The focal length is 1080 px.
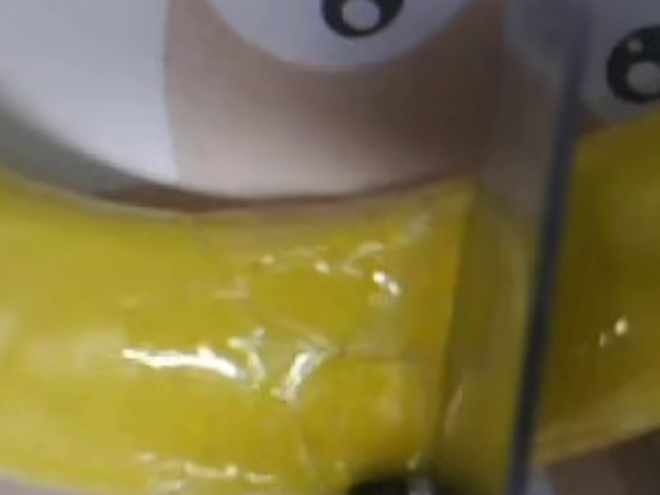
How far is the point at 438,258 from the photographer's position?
0.353ft

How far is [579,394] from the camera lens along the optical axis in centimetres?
10.5

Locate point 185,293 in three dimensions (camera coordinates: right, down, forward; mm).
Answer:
(-14, 5, 106)

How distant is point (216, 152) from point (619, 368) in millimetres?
52

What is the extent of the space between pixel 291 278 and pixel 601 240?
31mm

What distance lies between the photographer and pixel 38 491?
131 mm

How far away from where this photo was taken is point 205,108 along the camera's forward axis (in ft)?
0.42

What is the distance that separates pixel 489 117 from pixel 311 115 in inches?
0.81

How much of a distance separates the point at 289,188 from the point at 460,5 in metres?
0.03

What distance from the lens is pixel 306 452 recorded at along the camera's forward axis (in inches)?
4.26

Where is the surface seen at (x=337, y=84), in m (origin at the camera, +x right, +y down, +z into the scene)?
(0.001, -0.019, 0.125)

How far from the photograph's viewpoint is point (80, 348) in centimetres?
10.6

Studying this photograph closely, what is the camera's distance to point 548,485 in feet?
0.42

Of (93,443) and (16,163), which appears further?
(16,163)

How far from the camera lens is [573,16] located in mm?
124

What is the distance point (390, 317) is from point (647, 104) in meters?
0.04

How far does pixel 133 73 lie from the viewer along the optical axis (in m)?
0.13

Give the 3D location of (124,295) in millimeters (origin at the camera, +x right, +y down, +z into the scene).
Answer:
(-20, 5, 106)

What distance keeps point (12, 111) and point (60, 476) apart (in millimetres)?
44
